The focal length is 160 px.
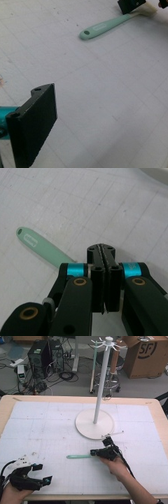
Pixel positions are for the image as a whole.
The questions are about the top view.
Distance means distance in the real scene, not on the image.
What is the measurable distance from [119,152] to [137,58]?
0.126 meters

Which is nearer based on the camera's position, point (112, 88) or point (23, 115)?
point (23, 115)

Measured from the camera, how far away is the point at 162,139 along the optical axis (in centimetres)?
14.6

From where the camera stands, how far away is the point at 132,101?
164 mm

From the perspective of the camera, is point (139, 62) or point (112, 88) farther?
point (139, 62)

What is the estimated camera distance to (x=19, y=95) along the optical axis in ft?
0.451

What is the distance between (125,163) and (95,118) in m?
0.043

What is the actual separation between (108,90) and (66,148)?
2.76 inches

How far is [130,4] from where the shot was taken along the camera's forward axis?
0.797ft

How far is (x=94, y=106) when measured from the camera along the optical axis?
14.9 centimetres

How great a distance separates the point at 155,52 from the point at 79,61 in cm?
12.1

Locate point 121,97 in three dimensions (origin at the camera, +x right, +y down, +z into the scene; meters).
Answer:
(0.038, 0.014, 0.163)

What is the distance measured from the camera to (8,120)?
0.210 feet

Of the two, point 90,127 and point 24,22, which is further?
point 24,22

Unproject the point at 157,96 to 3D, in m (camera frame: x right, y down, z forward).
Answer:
(0.084, 0.014, 0.177)

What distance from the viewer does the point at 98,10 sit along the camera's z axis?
0.815ft

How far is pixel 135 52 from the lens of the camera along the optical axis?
0.214 meters

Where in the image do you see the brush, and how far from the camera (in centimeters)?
[108,25], 22.3 centimeters
